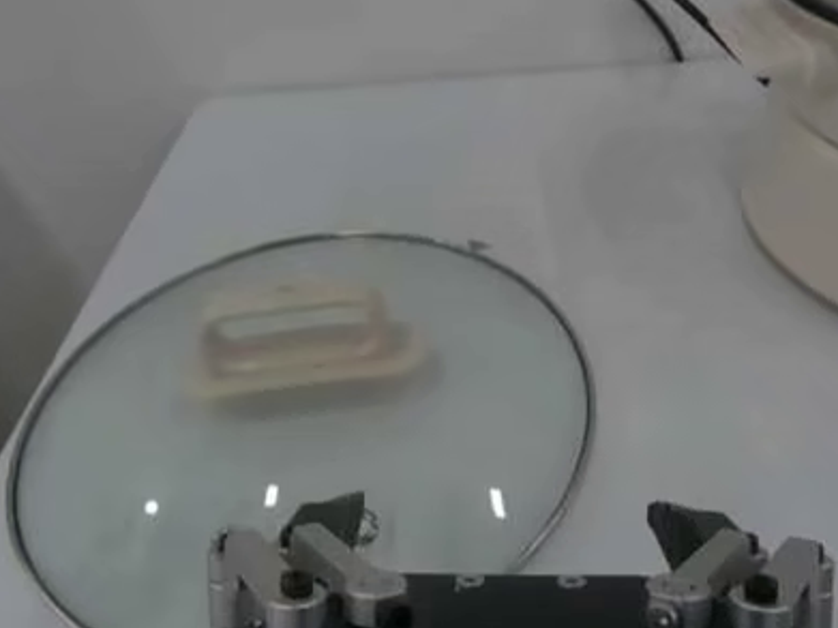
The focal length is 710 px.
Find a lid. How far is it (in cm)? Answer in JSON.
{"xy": [346, 365], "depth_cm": 33.0}
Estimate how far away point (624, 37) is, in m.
0.649
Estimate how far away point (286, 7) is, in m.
0.605
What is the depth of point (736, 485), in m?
0.313
